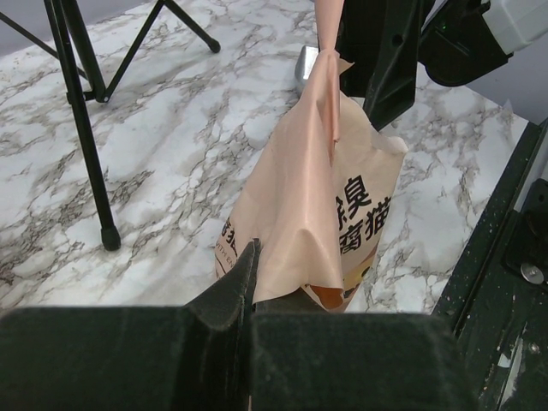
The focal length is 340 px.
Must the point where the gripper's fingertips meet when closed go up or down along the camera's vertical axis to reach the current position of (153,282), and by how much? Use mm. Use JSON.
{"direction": "down", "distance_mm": 60}

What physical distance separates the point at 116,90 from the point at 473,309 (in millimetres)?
578

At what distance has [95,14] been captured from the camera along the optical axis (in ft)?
1.934

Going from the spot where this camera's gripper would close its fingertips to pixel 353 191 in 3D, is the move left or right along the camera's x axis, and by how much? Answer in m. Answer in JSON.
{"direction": "right", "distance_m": 0.052}

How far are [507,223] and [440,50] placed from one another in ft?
1.015

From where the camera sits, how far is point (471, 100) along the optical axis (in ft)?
2.061

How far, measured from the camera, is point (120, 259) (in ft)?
1.206

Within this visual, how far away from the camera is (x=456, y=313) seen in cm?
39.6

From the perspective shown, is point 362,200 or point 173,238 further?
point 173,238

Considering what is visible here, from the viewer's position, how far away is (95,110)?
0.478m

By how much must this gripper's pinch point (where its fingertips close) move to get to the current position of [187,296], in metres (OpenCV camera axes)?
(-0.088, 0.074, 0.208)

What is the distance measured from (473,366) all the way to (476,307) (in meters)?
0.071

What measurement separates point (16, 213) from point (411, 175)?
51.7 cm

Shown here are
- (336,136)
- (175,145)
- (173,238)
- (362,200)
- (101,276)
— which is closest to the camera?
(336,136)

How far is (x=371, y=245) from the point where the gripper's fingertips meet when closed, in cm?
10.5

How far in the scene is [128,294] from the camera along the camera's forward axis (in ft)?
1.143

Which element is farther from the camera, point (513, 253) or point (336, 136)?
point (513, 253)

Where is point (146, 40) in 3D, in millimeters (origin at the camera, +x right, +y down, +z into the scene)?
(-227, -296, 582)

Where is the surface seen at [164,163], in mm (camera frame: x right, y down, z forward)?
(-149, -62, 446)

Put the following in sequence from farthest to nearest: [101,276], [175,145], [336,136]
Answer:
1. [175,145]
2. [101,276]
3. [336,136]

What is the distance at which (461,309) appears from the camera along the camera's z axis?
1.310 ft

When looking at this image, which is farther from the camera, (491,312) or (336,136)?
(491,312)

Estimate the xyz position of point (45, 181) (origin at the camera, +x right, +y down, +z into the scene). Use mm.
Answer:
(-282, -35, 405)

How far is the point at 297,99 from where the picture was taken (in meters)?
0.555

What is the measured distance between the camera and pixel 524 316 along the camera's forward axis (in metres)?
0.402

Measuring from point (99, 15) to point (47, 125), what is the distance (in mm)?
274

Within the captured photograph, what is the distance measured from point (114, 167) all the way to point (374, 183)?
13.91 inches
